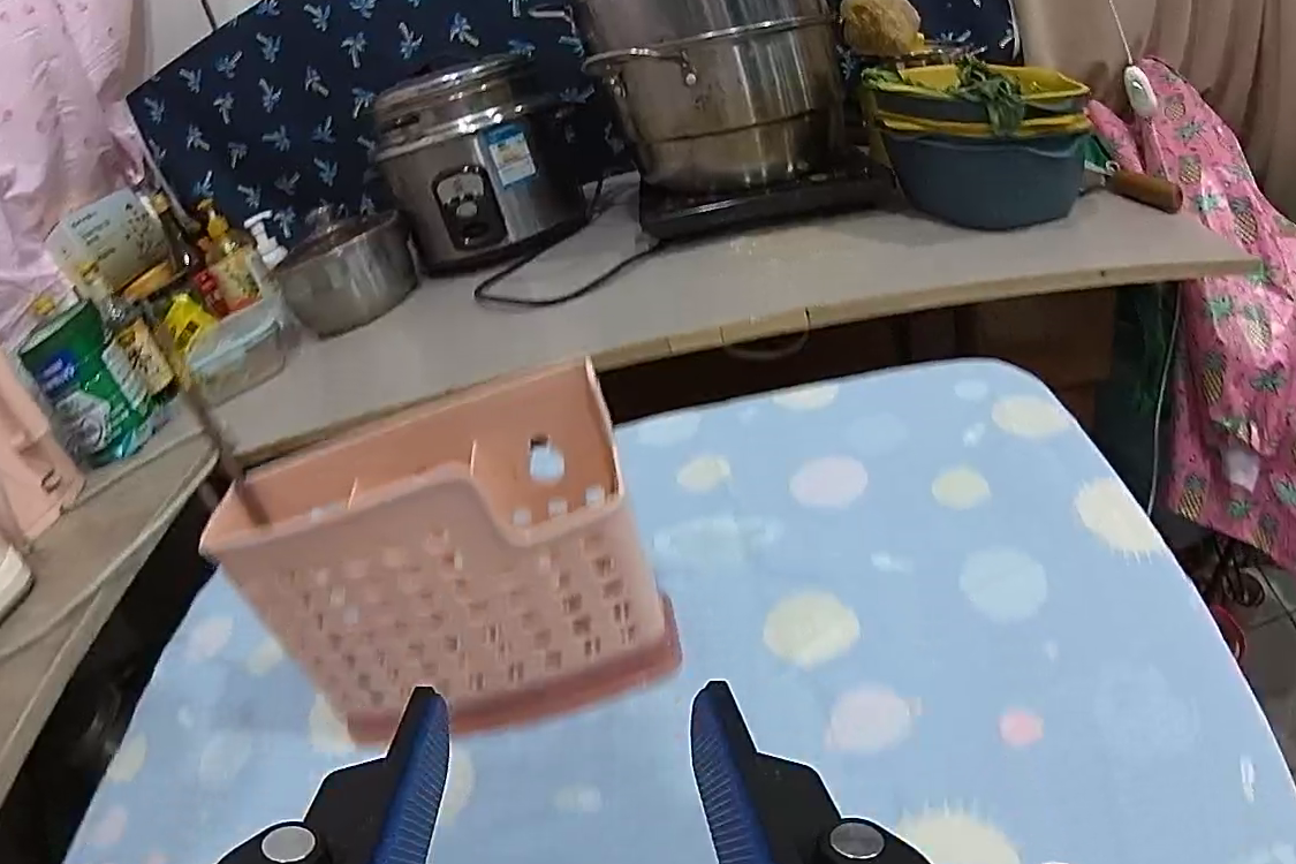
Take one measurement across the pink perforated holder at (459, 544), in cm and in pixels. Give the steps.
Physical size ≈ 15.8 cm
Edges: (384, 421), (486, 729)
Apparent size = √((486 - 384)² + (729 - 421)²) = 324 px
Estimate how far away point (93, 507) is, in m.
0.641
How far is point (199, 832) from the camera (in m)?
0.349
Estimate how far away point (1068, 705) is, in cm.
24.4
